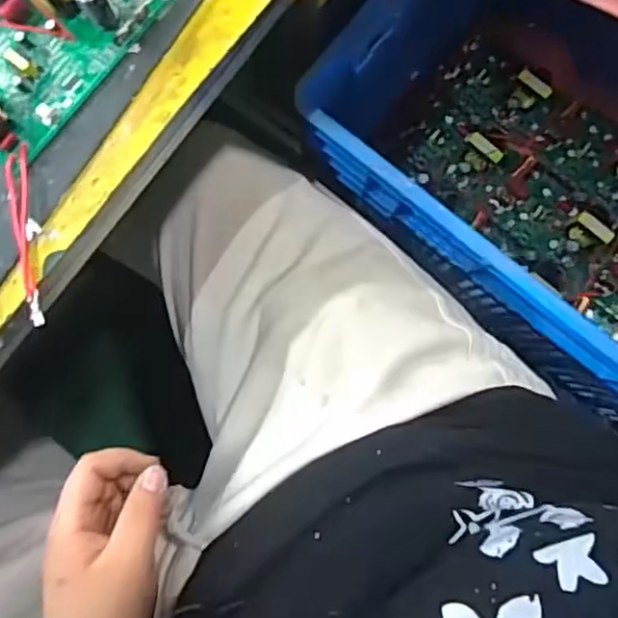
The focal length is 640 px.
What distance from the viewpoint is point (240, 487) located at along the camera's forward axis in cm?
46.2

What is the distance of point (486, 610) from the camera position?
0.25 metres

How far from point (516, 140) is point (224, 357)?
1.636 feet

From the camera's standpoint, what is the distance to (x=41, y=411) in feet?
3.51

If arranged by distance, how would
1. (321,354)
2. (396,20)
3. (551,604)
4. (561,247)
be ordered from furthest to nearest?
(561,247), (396,20), (321,354), (551,604)

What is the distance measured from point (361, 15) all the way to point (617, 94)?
0.47 m

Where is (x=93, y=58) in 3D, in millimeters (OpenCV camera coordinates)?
(-130, -153, 370)

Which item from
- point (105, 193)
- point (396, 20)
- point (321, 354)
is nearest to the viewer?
point (105, 193)

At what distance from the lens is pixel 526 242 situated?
30.94 inches

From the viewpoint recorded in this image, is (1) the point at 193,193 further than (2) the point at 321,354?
Yes

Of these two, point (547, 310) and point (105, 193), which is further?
point (547, 310)

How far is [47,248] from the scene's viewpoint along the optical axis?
0.38m

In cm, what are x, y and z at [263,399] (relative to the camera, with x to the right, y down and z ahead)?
(-3.4, 6.4, 49.1)

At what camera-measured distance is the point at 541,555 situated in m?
0.25

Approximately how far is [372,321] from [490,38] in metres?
0.52

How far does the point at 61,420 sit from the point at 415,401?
82.5cm

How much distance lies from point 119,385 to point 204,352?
24.41 inches

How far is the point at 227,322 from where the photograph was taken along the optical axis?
0.52 meters

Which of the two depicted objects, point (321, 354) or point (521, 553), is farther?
point (321, 354)

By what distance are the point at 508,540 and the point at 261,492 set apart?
216 millimetres

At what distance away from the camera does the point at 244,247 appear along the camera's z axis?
1.727 ft

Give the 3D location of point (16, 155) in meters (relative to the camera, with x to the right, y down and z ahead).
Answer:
(-0.171, -0.091, 0.365)

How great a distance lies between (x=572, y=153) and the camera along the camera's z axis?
0.79 m
